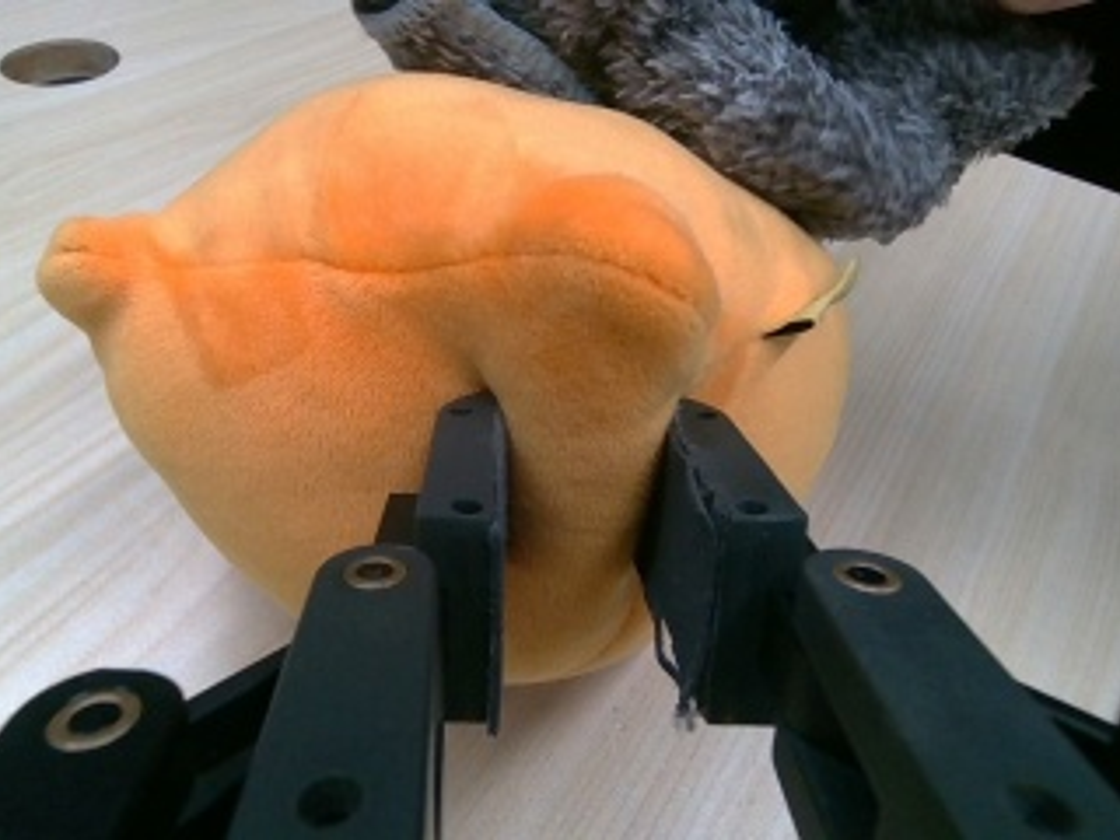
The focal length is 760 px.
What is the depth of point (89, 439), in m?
0.199
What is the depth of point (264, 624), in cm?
16.8
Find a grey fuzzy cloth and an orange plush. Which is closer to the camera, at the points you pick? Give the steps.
Grey fuzzy cloth: pixel (838, 99), depth ≈ 13.7 cm
Orange plush: pixel (463, 236), depth ≈ 9.0 cm
Compare the depths: 9.0 < 13.7
Closer to the camera: orange plush
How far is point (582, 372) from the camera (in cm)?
8.8
